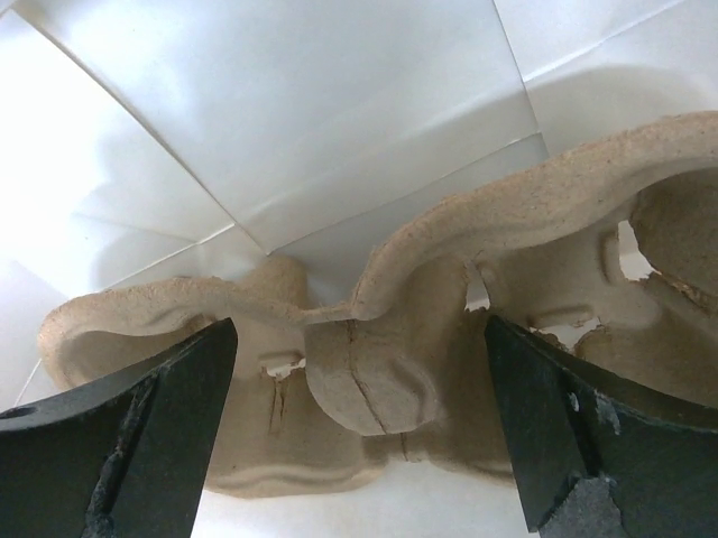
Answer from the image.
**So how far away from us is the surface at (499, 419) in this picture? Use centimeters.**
roughly 13.3cm

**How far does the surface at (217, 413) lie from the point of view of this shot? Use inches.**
roughly 5.1in

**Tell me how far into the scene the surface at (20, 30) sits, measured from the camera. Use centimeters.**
roughly 10.7cm

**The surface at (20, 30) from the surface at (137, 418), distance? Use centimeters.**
roughly 9.9cm

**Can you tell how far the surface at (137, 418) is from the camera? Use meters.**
roughly 0.085m

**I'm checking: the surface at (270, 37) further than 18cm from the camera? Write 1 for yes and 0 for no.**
0

